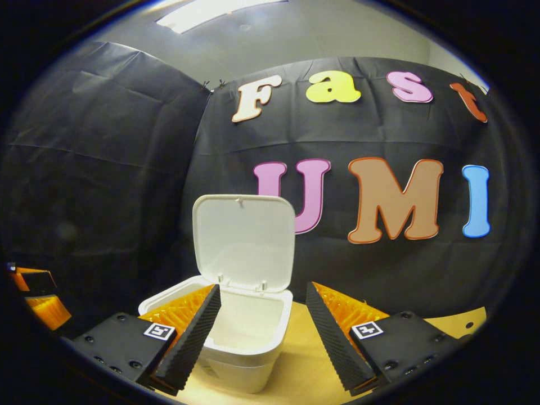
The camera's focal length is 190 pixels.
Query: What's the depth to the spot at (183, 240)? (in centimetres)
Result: It's 93.1 centimeters away.
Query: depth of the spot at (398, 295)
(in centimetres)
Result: Approximately 47.0 centimeters.
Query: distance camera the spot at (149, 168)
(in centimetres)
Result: Depth: 77.7 centimeters.
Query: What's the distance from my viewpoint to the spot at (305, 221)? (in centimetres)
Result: About 70.3 centimeters from the camera.
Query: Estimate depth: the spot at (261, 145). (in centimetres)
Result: Close to 82.3 centimeters.
